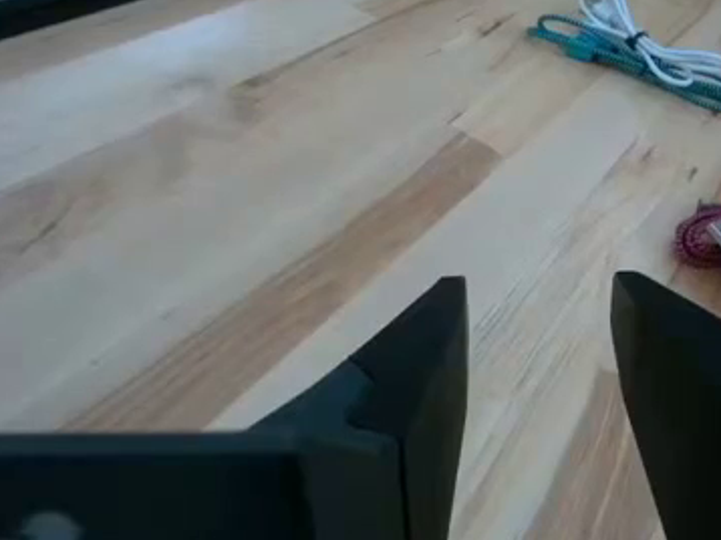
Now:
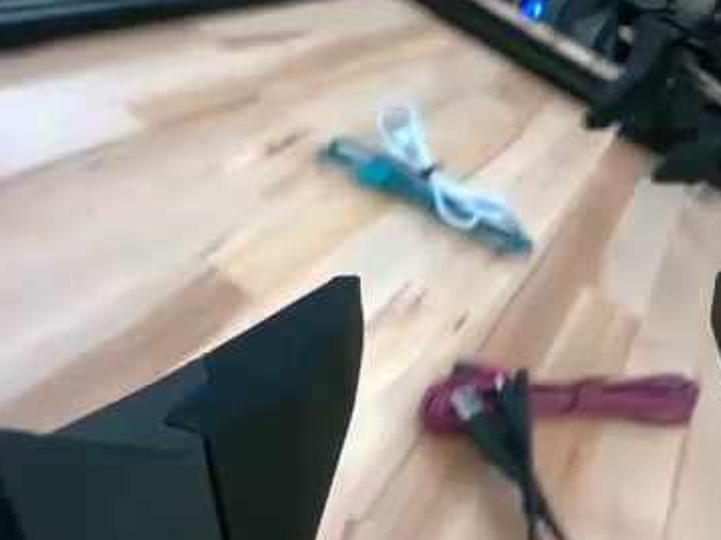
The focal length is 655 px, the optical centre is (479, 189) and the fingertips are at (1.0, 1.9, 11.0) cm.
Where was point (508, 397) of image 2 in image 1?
out of view
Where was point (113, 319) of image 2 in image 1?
[393, 173]
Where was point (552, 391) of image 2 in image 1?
out of view
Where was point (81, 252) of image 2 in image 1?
[352, 122]
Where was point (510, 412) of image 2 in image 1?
out of view
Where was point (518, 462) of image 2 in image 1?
out of view
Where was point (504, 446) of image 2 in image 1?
out of view
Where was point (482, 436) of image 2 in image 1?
out of view
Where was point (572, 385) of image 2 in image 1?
out of view
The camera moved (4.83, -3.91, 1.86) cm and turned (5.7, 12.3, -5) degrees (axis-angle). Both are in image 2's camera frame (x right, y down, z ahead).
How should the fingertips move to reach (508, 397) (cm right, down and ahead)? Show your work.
In image 1: out of view, so can't triangulate
Depth by eye ≈ 29.6 cm
Right of the camera = (x − centre x) × depth / focal length = (508 − 479) × 29.6 / 655 = 1.3 cm
Down from the camera = (y − centre y) × depth / focal length = (397 − 189) × 29.6 / 655 = 9.4 cm
Offset = (right, down, depth) − fingertips = (1.3, 9.4, 29.6) − (1.0, 1.9, 11.0) = (0.3, 7.5, 18.6) cm
Would closing now pinch that exact spot? no
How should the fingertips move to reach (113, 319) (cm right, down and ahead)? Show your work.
In image 1: (393, 173)
Lens distortion: small
With the camera's turn undone = (393, 173) rotated by (-5.7, -12.3, 5) degrees = (242, 225)
Disparity in x = 242 − 113 = 129 px
Pixels from centre = 242 − 479 = -237 px
Depth = (focal length × move right − pixels from centre × move ahead) / disparity = (655 × 4.83 − (-237) × 1.86) / 129 = (3163.65 − (-440.82)) / 129 = 3604.47 / 129 = 27.9 cm
Right of the camera ≈ -15.8 cm
Down from the camera ≈ 5.6 cm
Offset = (right, down, depth) − fingertips = (-15.8, 5.6, 27.9) − (1.0, 1.9, 11.0) = (-16.8, 3.7, 16.9) cm
Would closing now pinch that exact spot? no
